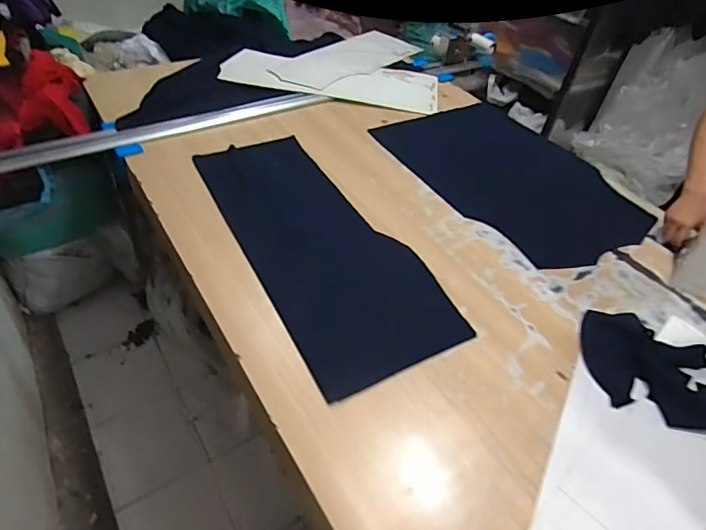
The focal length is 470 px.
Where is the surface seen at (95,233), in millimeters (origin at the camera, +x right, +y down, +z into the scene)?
(-943, -114, 1684)

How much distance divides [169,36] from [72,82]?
834 mm

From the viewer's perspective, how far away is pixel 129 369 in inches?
64.55

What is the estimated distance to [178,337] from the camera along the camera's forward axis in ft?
5.145

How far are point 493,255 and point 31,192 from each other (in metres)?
1.444

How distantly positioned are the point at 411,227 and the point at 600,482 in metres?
0.629

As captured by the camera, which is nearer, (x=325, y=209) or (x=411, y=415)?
(x=411, y=415)

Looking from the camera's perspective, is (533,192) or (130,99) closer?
(533,192)

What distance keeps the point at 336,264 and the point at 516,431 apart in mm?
490

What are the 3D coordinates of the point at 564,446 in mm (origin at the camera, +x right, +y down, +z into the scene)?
(351, 301, 786)

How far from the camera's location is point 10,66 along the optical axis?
1412mm

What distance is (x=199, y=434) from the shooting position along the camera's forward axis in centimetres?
150.9

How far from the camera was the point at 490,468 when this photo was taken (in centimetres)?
75.2

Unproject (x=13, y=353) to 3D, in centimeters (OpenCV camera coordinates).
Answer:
(-97.5, 25.3, 131.5)

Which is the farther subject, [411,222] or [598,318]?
[411,222]

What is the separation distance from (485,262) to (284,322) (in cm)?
48.3

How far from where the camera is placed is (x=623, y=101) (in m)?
2.239

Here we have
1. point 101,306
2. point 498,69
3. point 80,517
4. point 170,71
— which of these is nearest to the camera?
point 80,517

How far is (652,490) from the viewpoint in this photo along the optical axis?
2.455 feet

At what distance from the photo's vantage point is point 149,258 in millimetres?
1591

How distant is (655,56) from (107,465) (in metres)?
2.727

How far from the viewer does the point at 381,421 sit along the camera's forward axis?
31.23 inches

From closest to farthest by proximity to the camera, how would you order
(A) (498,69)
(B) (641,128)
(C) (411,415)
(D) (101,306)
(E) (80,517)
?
(C) (411,415) → (E) (80,517) → (D) (101,306) → (B) (641,128) → (A) (498,69)
